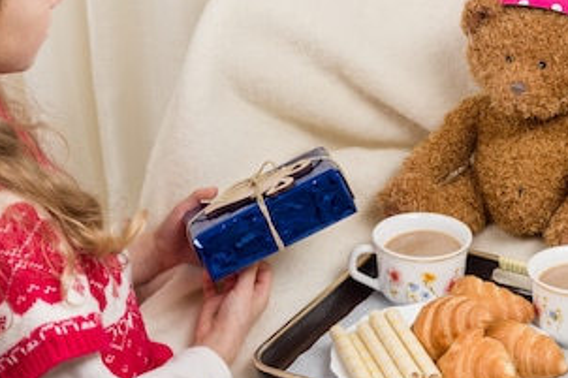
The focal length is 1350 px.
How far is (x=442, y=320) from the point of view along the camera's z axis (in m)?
1.13

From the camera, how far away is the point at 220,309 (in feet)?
4.07

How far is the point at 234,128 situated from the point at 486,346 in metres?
0.42

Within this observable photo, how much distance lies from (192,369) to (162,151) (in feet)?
1.05

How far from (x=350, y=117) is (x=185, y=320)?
296 mm

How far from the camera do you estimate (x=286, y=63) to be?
1.40 m

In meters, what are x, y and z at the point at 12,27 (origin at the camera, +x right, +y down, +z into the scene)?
(-0.22, -0.13, 1.09)

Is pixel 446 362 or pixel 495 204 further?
pixel 495 204

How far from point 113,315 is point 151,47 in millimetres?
755

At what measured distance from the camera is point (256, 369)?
1.16 m

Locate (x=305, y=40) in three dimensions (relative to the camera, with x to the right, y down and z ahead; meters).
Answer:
(0.02, -0.15, 1.40)

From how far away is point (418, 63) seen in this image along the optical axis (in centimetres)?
142

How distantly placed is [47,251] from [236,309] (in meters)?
0.25

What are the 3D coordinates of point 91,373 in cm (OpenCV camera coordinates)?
(-15, 14, 104)

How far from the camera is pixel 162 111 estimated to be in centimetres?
190

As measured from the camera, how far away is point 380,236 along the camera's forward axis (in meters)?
1.28

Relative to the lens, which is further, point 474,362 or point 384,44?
point 384,44

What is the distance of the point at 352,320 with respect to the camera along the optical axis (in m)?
1.25

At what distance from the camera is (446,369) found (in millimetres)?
1079

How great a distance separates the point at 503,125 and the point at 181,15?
60 centimetres

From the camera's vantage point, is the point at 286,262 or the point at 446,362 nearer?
the point at 446,362
